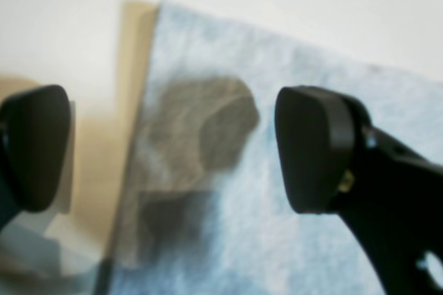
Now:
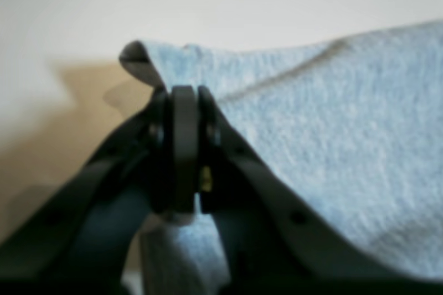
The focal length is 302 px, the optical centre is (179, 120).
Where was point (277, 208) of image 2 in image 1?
on the gripper
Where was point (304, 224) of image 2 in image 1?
on the gripper
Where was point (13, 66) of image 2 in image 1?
out of view
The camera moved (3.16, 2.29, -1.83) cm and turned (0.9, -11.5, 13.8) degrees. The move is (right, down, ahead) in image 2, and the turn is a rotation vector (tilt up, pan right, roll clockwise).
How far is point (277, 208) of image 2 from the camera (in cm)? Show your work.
In image 1: it moves with the camera, so can't triangulate
Estimated depth ≈ 6.4 cm
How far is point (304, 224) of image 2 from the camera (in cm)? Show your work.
In image 1: it moves with the camera, so can't triangulate
Estimated depth ≈ 6.1 cm
